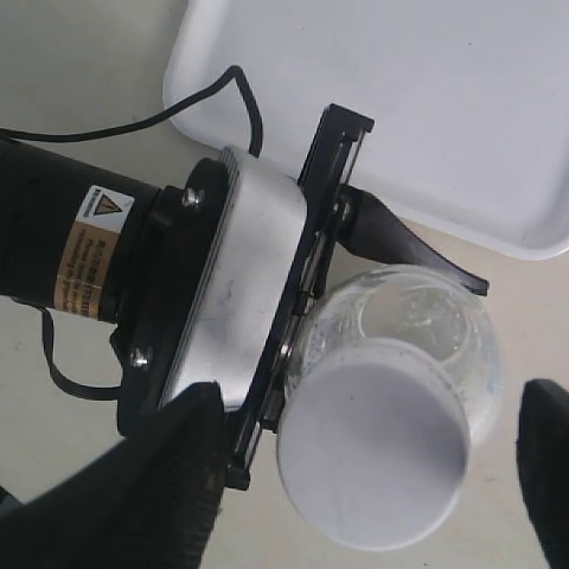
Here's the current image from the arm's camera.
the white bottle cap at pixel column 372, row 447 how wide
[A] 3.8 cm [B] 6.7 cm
[A]
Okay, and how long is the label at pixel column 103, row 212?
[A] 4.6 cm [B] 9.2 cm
[A]
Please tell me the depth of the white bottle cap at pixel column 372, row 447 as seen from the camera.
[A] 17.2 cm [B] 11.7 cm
[B]
